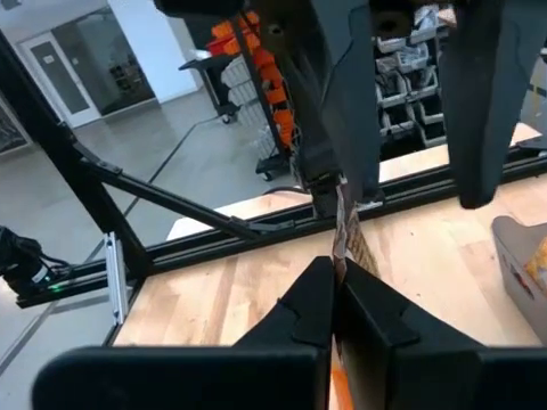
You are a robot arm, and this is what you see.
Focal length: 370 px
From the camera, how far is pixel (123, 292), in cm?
61.6cm.
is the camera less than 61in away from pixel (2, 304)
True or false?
False.
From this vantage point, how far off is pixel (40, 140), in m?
0.546m.
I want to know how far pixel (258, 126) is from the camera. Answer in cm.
275.7cm.
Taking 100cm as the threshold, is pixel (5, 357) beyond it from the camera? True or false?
True.
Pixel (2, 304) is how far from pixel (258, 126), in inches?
89.9in.
